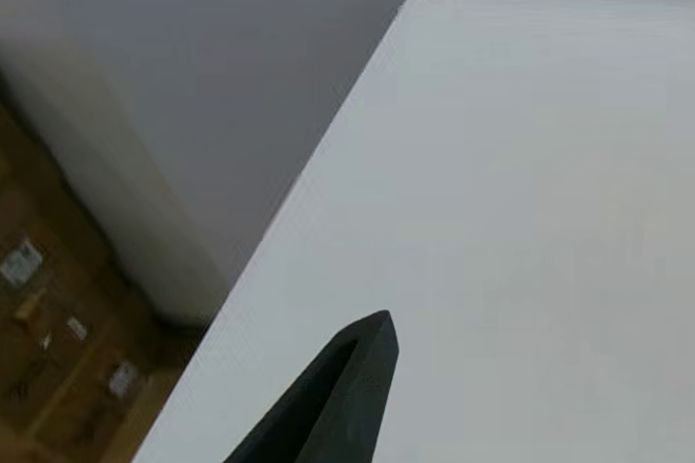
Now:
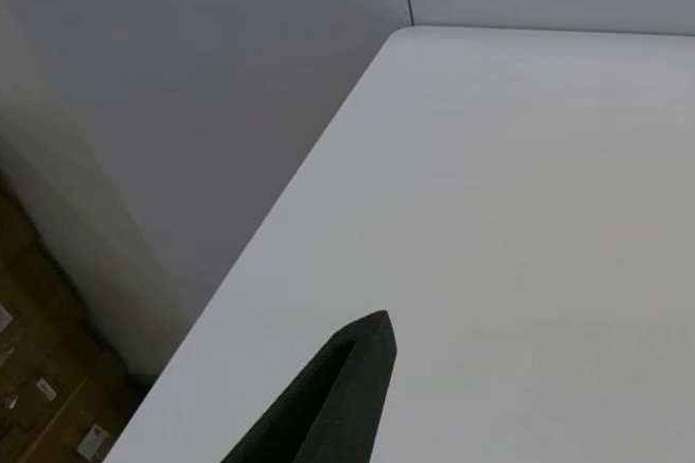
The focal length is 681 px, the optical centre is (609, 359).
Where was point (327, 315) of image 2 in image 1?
[354, 291]
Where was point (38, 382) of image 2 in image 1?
[69, 321]
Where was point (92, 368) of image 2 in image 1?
[119, 308]
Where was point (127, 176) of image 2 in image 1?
[151, 121]
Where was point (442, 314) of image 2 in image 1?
[465, 293]
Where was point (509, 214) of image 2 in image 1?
[532, 189]
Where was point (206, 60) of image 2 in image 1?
[228, 7]
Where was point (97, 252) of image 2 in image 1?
[122, 194]
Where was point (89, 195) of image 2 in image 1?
[114, 138]
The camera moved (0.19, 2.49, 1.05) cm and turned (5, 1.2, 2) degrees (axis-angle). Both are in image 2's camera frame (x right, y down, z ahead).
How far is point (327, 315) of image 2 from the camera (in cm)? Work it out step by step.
Same point in image 1: (354, 291)
Lens distortion: small
Without the rotation = (354, 291) rotated by (-5, -1.2, -2) degrees = (338, 360)
Disparity in y = 360 - 315 = 45 px
Pixels from centre = 360 - 359 = 1 px
Depth = (focal length * move down - pixels from centre * move ahead) / disparity = (681 * 2.49 - 1 * 1.05) / 45 = (1695.69 - 1.05) / 45 = 1694.64 / 45 = 37.7 cm
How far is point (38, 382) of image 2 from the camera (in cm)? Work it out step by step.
Same point in image 1: (69, 321)
Lens distortion: too large to triangulate
Depth ~ 102.4 cm
